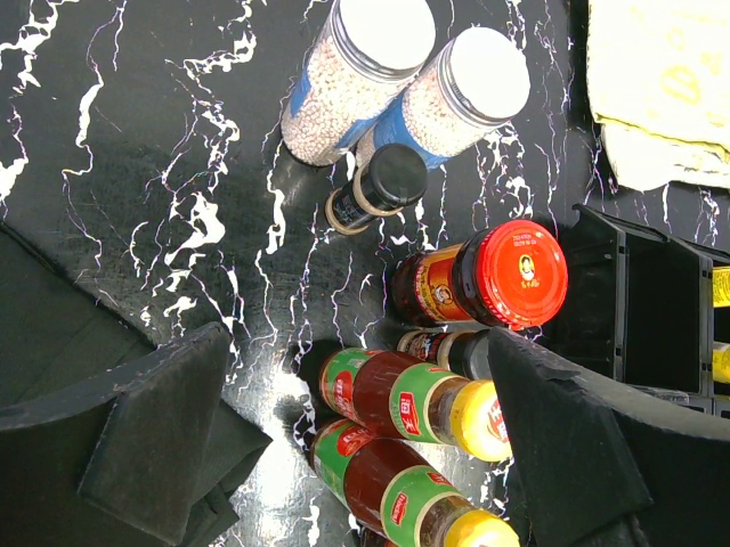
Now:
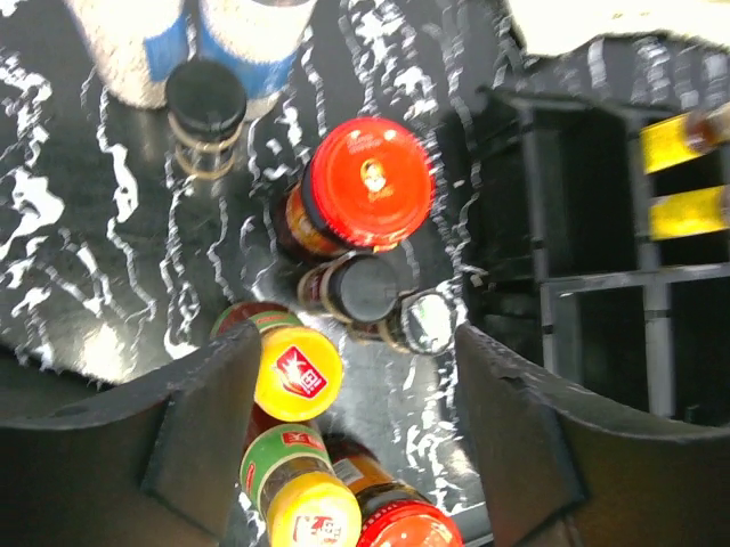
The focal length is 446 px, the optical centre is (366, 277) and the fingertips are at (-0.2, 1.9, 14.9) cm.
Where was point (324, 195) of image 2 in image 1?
[488, 274]
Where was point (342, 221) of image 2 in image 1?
[497, 299]
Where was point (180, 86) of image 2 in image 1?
[384, 163]
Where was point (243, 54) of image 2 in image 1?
[427, 146]
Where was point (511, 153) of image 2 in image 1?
[596, 266]
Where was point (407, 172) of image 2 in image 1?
[550, 271]
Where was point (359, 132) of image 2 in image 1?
[522, 231]
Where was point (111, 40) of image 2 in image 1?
[333, 114]
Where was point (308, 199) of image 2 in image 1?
[466, 274]
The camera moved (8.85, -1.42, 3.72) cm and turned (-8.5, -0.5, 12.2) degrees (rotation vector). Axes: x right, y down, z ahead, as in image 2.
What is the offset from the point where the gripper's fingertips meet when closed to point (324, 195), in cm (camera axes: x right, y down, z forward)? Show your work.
In image 1: (488, 274)
Lens distortion: small
Without the rotation = (488, 274) rotated by (8.5, 0.5, -12.2) degrees = (484, 181)
Shift in x = 484 − 324 = 160 px
Pixels from centre = 484 − 366 = 118 px
Depth = (focal length × move right − pixels from centre × move ahead) / shift = (446 × 8.85 − 118 × 3.72) / 160 = (3947.1 − 438.96) / 160 = 3508.14 / 160 = 21.9 cm
Right of the camera = (x − centre x) × depth / focal length = (324 − 366) × 21.9 / 446 = -2.1 cm
Down from the camera = (y − centre y) × depth / focal length = (195 − 277) × 21.9 / 446 = -4.0 cm
Offset = (right, down, depth) − fingertips = (-2.1, -4.0, 21.9) − (-0.2, 1.9, 14.9) = (-1.9, -5.9, 7.0) cm
Is that point where the fingertips would close? no
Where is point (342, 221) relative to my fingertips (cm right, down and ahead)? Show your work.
In image 1: (497, 299)
Lens distortion: small
Without the rotation = (497, 299) rotated by (8.5, 0.5, -12.2) degrees = (497, 204)
Shift in x = 497 − 342 = 155 px
Pixels from centre = 497 − 366 = 131 px
Depth = (focal length × move right − pixels from centre × move ahead) / shift = (446 × 8.85 − 131 × 3.72) / 155 = (3947.1 − 487.32) / 155 = 3459.78 / 155 = 22.3 cm
Right of the camera = (x − centre x) × depth / focal length = (342 − 366) × 22.3 / 446 = -1.2 cm
Down from the camera = (y − centre y) × depth / focal length = (221 − 277) × 22.3 / 446 = -2.8 cm
Offset = (right, down, depth) − fingertips = (-1.2, -2.8, 22.3) − (-0.2, 1.9, 14.9) = (-1.0, -4.7, 7.4) cm
Is that point where the fingertips would close? no
